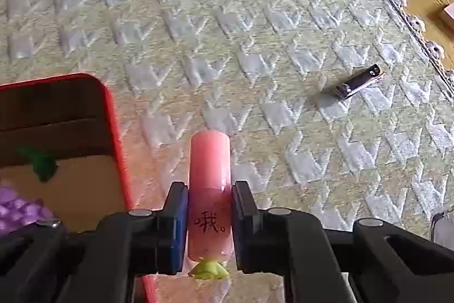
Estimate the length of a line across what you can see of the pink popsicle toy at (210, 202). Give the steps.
Real size ≈ 5.4 cm
Edge pixels: (210, 130), (210, 279)
Apparent size = 279 - 130 = 149 px
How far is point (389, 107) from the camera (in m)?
0.320
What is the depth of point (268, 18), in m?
0.356
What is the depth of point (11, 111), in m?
0.237
